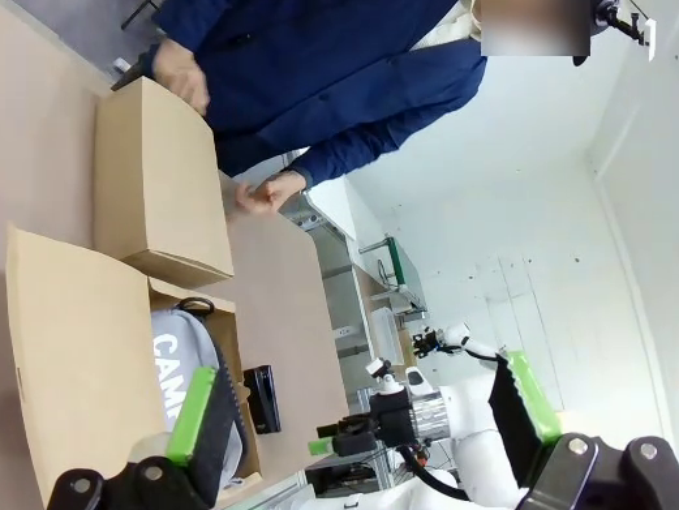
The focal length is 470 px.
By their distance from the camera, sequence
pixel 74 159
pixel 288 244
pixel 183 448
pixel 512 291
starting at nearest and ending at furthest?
1. pixel 183 448
2. pixel 74 159
3. pixel 288 244
4. pixel 512 291

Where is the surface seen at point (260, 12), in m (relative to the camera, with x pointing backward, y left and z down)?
(-0.760, 0.142, -0.432)

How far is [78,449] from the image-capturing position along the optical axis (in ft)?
0.918

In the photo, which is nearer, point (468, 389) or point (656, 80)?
point (468, 389)

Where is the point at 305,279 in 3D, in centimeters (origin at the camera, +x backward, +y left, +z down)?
(-121.6, 8.7, 6.4)

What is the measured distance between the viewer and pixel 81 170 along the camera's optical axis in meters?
0.515

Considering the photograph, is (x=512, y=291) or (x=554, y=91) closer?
(x=554, y=91)

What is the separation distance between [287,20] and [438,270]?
124.67 inches

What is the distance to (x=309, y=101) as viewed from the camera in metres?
0.849

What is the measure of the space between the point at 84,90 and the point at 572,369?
360.4 centimetres

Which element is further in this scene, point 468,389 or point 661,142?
point 661,142

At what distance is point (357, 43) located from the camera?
0.771 m

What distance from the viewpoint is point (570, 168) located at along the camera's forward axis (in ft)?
12.140

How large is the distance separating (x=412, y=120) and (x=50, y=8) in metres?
1.484

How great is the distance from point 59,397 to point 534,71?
9.958ft

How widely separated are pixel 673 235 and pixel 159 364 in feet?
10.539

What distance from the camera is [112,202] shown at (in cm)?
50.7

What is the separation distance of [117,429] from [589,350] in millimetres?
3631

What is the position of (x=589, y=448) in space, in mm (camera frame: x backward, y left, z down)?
(-90, -56, 44)

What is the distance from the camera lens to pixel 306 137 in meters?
0.920

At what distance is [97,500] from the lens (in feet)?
0.258

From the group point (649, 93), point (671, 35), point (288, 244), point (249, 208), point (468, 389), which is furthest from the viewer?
point (649, 93)

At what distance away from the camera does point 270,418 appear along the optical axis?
772mm
